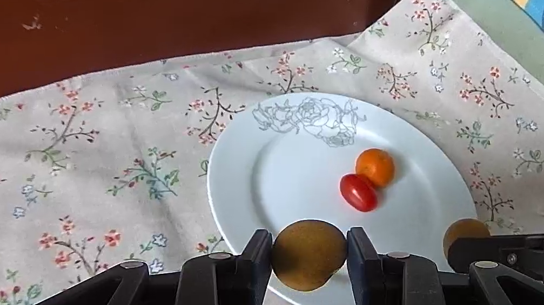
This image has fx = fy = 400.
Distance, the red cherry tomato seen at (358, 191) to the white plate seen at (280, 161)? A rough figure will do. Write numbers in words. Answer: Six centimetres.
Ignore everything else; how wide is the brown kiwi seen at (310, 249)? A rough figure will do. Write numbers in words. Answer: Three centimetres.
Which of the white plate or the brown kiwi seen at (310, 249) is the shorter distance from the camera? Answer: The brown kiwi.
